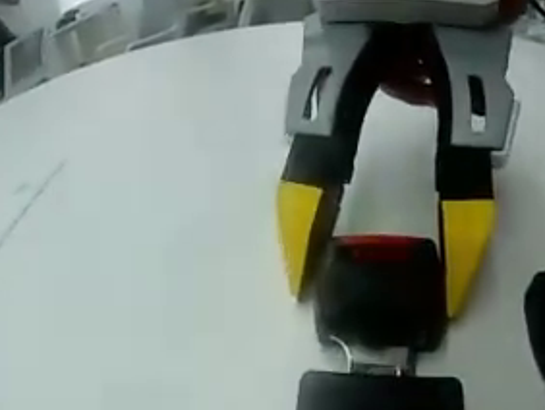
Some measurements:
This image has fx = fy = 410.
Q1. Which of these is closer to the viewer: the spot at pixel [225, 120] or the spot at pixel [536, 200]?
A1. spot at pixel [536, 200]

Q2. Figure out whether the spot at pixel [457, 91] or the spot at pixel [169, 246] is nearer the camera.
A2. spot at pixel [457, 91]

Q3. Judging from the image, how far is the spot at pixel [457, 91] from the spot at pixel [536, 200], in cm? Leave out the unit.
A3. 10.8

